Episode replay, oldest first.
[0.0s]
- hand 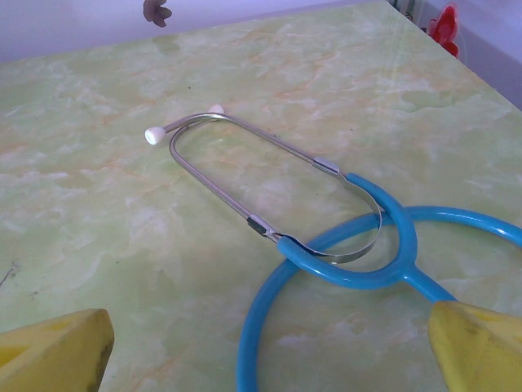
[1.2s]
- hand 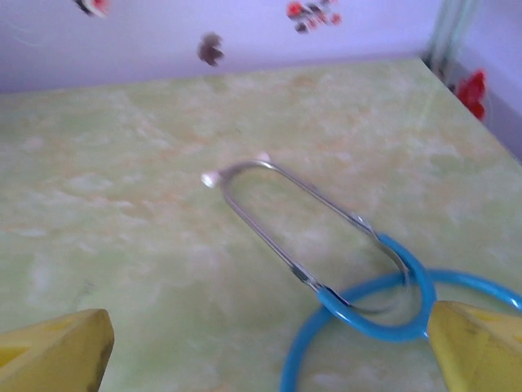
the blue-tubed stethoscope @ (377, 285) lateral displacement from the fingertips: right by 3 in
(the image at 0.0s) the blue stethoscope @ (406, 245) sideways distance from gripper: right by 3 in
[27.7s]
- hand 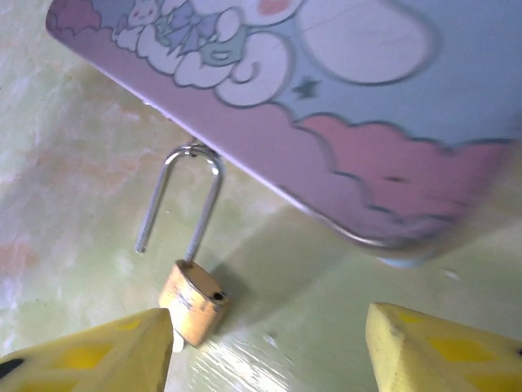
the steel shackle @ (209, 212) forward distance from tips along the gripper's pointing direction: 3 in
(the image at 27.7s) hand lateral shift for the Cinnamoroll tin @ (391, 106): right by 1 in
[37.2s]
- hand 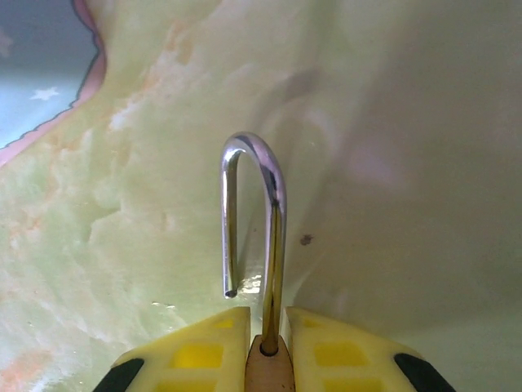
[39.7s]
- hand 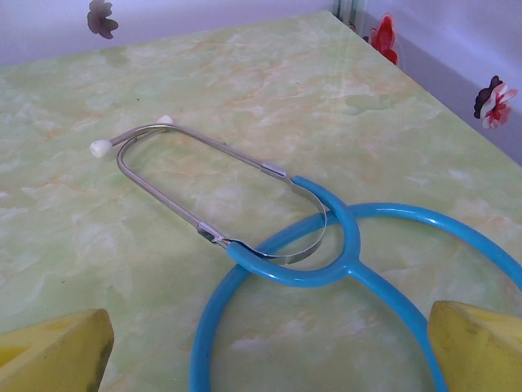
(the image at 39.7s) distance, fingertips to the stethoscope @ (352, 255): 3 in
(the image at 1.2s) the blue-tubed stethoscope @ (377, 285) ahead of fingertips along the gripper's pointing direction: 4 in
